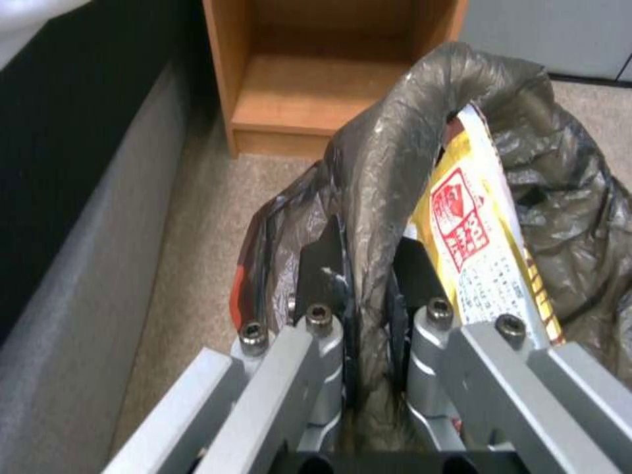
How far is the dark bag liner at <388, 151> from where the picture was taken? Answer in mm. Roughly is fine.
129 mm
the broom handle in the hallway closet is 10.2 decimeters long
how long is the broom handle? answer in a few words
10.2 decimeters
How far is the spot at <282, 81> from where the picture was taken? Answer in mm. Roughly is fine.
673 mm
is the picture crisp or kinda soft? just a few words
a bit soft and grainy
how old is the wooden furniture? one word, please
unknown
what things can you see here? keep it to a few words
plastic bag, wrapper, gripper, wooden furniture, carpet
